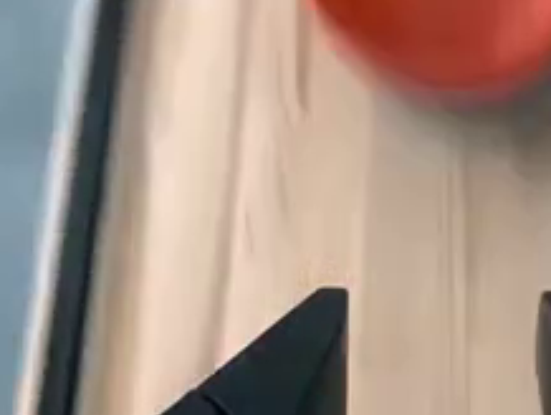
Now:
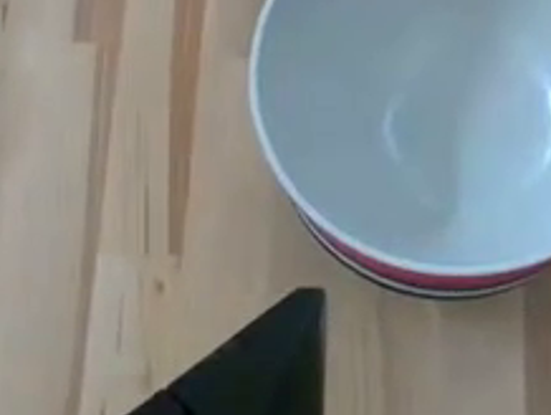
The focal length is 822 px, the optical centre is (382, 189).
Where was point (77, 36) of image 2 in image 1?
out of view
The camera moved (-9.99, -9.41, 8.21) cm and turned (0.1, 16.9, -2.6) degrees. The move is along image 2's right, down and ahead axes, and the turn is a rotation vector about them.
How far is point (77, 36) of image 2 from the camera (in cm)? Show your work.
Match in image 1: out of view, so can't triangulate
Estimated depth ≈ 45.8 cm
